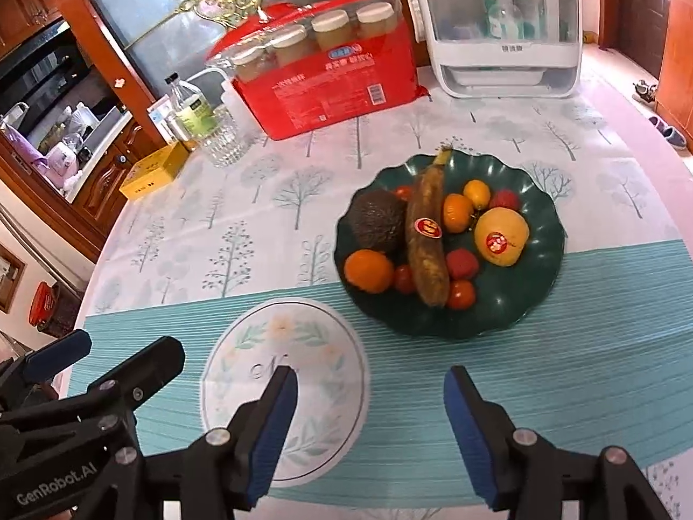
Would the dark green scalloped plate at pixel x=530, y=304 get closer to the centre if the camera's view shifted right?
Yes.

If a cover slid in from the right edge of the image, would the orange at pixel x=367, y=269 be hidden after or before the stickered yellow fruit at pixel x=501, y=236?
After.

